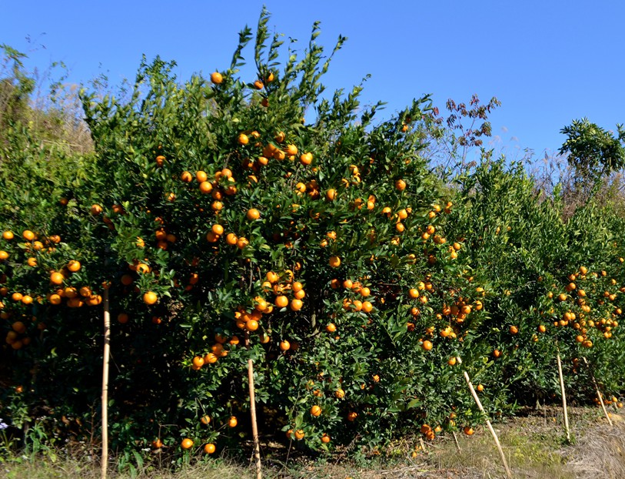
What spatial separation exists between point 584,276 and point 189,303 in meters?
4.39

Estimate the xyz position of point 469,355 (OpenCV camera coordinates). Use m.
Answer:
(1.31, 0.97, 4.51)

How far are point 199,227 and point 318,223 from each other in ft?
2.52

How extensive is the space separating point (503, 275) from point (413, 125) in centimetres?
206

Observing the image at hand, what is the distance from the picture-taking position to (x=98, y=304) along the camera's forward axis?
3.74 meters

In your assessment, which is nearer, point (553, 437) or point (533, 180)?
point (553, 437)

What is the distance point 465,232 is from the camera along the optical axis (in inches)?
199

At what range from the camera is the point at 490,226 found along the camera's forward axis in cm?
541

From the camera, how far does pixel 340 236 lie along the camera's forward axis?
338cm

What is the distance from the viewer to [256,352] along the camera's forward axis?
348cm

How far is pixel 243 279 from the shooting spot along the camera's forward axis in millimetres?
3352

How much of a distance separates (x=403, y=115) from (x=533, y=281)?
8.55 ft

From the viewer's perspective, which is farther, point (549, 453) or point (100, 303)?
point (549, 453)

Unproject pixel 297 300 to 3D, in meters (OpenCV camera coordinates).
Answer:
(-0.09, 0.37, 3.25)

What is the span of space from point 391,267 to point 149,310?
1.73 meters

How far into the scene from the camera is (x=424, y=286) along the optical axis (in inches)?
164

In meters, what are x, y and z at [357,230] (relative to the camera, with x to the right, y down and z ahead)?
(0.30, -0.06, 3.60)

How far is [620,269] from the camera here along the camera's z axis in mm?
6609

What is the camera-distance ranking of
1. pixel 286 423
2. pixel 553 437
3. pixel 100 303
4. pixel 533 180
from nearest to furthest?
pixel 100 303 → pixel 286 423 → pixel 553 437 → pixel 533 180

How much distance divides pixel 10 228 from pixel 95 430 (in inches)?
60.7

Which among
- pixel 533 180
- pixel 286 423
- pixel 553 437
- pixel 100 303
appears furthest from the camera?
pixel 533 180

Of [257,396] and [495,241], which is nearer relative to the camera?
[257,396]

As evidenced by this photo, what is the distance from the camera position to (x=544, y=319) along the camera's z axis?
552cm
